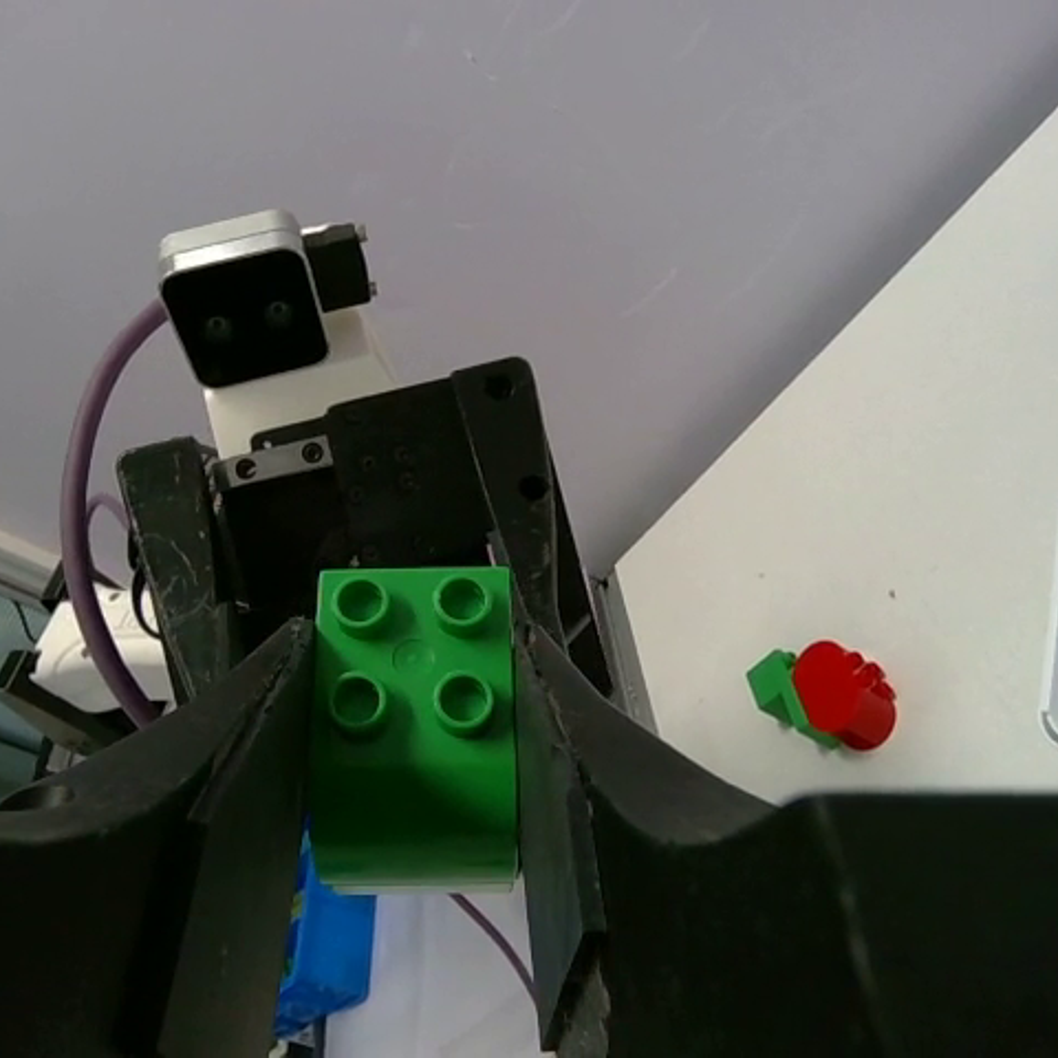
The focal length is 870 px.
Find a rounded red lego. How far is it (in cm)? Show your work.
Pixel: (845, 693)
Edges: (824, 731), (864, 660)
Size in pixels = sqrt((864 - 824)**2 + (731 - 660)**2) = 81 px
Actual size ~ 4.9 cm
Depth = focal length * actual size / size in pixels = 870 * 4.9 / 81 = 52.6 cm
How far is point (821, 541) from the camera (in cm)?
61.4
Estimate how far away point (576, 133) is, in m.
0.65
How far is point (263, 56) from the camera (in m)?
0.61
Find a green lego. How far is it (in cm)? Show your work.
Pixel: (415, 660)
Edges: (409, 568), (414, 886)
Size in pixels = sqrt((414 - 409)**2 + (886 - 568)**2) = 318 px
Actual size ~ 4.9 cm
Depth = focal length * actual size / size in pixels = 870 * 4.9 / 318 = 13.4 cm
